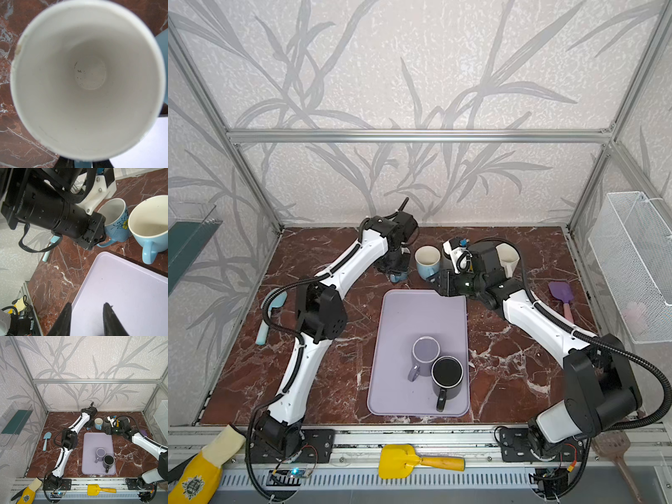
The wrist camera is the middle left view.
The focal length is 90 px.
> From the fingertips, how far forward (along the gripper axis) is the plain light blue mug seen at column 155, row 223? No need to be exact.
7 inches or so.
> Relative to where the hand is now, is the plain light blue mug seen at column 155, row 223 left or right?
My answer: right.
